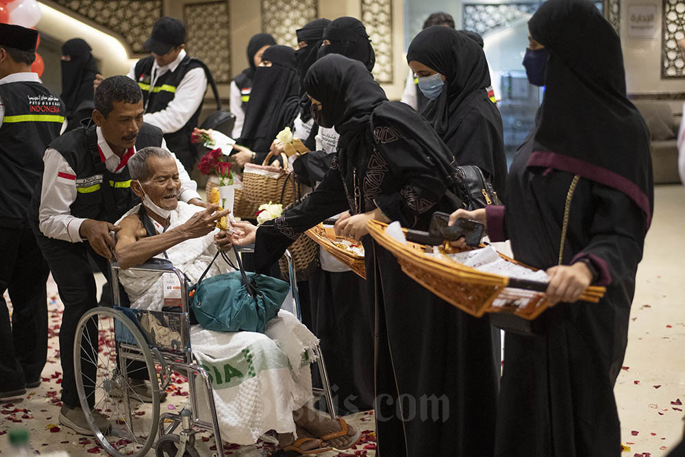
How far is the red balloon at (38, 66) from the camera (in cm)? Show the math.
Endpoints: (36, 52), (38, 77)
Actual size ≈ 18.4 cm
Apparent size = √((38 − 36)² + (77 − 52)²) = 25 px
Focal length ≈ 730 px
Distance from the camera = focal length × actual size / apparent size = 730 × 18.4 / 25 = 537.3 cm
